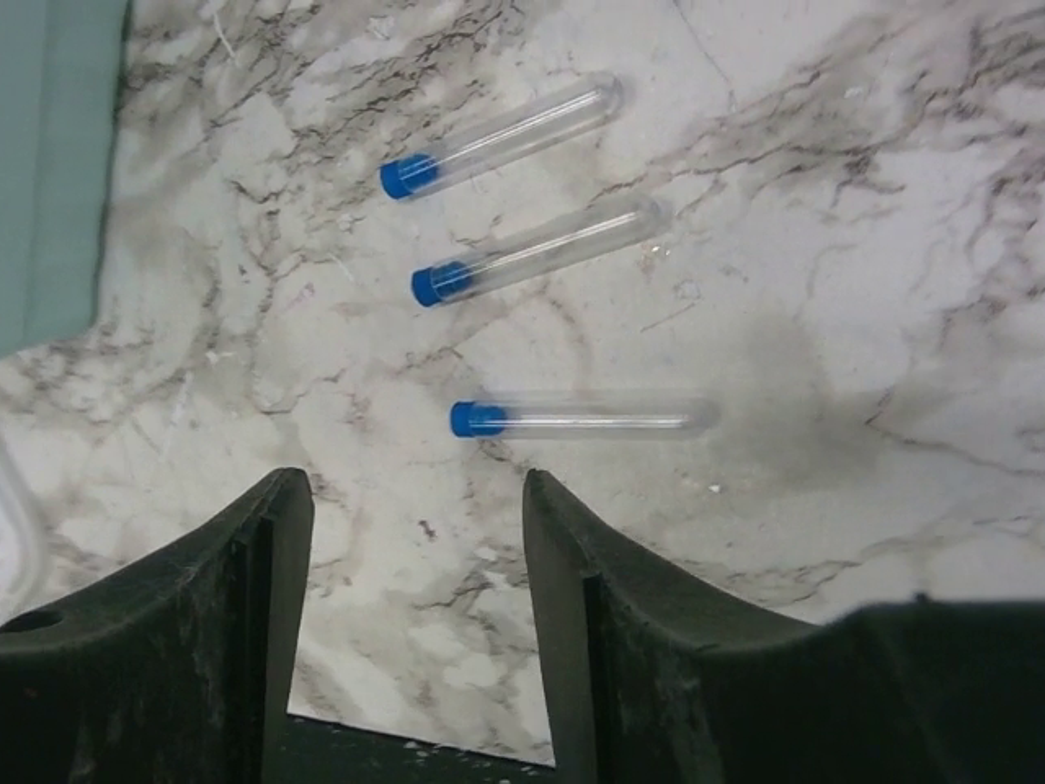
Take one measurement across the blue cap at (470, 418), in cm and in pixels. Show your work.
Physical span ~ 1.9 cm
Edge pixels: (449, 418), (506, 418)
Span in the image = 506 - 449 = 57 px
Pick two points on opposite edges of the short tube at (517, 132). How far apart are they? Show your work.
Physical span ~ 8.3 cm
Edge pixels: (385, 188), (623, 88)
Span in the image = sqrt((623 - 385)**2 + (188 - 88)**2) = 258 px
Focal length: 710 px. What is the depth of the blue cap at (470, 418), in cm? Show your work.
Depth = focal length * physical span / span in the image = 710 * 1.9 / 57 = 23.7 cm
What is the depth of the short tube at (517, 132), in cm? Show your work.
Depth = focal length * physical span / span in the image = 710 * 8.3 / 258 = 22.8 cm
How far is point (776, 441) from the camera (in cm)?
19.9
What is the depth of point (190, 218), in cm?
31.7
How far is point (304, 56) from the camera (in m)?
0.266
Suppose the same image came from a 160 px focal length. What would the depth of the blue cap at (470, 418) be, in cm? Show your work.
Depth = focal length * physical span / span in the image = 160 * 1.9 / 57 = 5.3 cm
